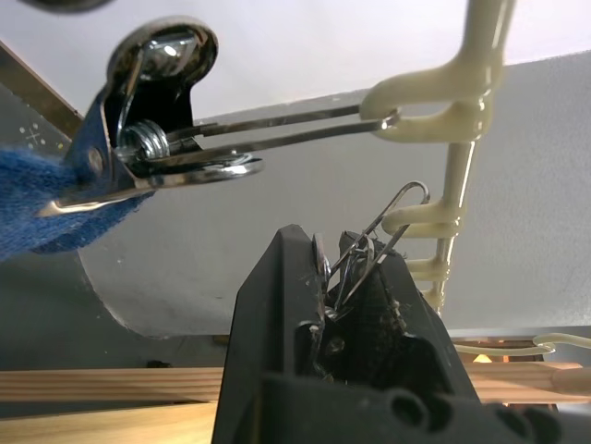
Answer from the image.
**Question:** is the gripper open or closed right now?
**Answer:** it looks closed, or nearly so, around a bent metal wire.

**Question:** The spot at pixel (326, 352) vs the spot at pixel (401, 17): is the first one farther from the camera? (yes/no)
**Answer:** no

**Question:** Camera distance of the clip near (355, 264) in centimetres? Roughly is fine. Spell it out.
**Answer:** nine centimetres

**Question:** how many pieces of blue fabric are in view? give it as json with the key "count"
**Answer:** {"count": 1}

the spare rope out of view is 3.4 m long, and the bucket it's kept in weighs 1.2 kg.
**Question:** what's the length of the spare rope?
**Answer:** 3.4 m

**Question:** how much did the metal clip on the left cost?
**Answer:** can't tell from the photo

